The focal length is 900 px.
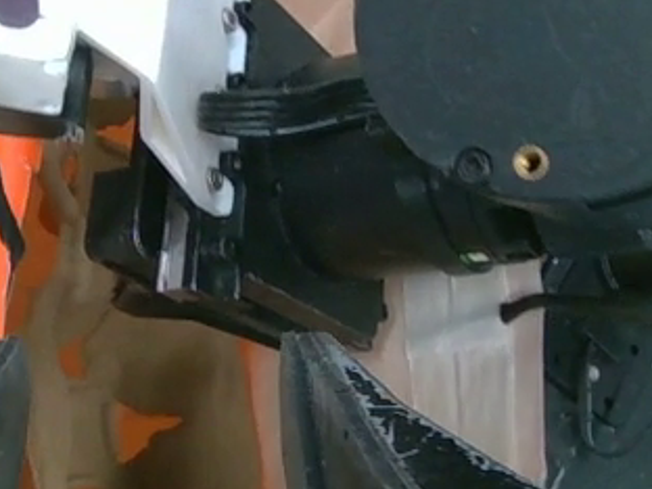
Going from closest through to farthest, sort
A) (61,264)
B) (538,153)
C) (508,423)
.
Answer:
(538,153) → (508,423) → (61,264)

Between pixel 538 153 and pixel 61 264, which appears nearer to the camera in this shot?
pixel 538 153

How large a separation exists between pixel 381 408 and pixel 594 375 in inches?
18.06

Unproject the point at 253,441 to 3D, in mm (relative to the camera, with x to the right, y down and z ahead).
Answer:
(-25, 65, 299)

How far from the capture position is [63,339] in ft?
0.97

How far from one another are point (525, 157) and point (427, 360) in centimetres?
13.2

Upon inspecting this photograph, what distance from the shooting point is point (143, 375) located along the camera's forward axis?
31.8 centimetres

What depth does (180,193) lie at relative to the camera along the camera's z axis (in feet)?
0.64

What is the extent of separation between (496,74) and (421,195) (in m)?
0.08

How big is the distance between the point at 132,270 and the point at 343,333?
5.9 centimetres

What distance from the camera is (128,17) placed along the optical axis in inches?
6.00

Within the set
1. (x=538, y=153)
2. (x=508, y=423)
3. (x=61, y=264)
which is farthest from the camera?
(x=61, y=264)

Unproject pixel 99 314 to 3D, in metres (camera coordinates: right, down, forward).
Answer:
(-0.079, 0.024, 0.304)

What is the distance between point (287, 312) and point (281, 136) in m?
0.05

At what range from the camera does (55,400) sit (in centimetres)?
29.2

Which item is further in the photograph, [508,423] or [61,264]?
[61,264]

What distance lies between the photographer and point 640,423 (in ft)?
1.80

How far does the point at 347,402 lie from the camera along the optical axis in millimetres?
112

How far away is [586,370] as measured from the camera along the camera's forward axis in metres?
0.54

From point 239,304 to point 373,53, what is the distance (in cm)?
10.1

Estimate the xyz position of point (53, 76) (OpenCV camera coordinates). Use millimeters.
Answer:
(-44, -27, 140)

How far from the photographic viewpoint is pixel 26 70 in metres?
0.14
